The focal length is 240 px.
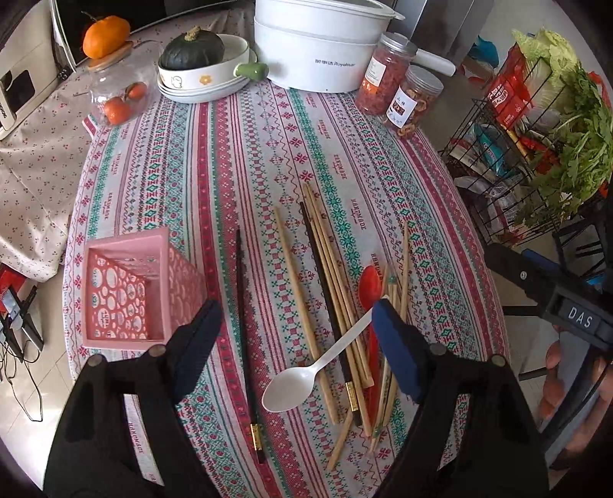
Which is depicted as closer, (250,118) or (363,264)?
(363,264)

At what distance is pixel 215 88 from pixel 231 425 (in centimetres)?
41.3

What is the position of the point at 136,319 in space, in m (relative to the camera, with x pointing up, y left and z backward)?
(-0.071, 0.145, -0.170)

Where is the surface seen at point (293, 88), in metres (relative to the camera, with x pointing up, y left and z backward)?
(0.261, 0.005, -0.343)

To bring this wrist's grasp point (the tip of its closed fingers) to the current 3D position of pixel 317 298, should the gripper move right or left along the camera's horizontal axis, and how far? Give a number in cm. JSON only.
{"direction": "right", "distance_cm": 2.1}

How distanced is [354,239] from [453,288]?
147 mm

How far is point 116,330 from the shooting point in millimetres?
135

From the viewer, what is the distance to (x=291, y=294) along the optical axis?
0.224m

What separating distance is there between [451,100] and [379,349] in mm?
1465

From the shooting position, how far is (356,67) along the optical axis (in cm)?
28.4

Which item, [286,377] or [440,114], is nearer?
[286,377]

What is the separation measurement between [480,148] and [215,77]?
50.6 cm

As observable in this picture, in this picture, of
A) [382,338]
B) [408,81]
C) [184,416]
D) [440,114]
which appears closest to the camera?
[382,338]

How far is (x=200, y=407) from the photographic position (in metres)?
0.170

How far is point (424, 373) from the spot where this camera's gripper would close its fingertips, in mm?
82

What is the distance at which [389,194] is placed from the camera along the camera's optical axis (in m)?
0.284

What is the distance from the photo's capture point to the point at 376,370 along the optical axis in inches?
7.75

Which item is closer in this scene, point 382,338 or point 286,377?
point 382,338

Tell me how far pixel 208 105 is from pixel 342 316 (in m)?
0.348

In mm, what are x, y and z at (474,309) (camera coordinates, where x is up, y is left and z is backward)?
(-88, -231, -230)

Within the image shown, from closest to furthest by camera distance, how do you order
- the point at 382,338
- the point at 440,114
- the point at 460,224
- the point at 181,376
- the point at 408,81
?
the point at 181,376 < the point at 382,338 < the point at 408,81 < the point at 460,224 < the point at 440,114

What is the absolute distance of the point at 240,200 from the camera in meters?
0.254

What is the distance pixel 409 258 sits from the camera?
0.827ft

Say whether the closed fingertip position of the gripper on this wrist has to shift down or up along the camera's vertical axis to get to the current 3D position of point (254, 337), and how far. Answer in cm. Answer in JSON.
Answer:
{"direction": "down", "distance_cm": 5.5}

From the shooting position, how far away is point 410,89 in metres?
0.247

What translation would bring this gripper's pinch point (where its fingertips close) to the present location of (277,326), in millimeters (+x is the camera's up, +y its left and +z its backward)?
(-46, 17, -81)

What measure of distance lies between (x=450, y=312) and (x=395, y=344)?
8.37 inches
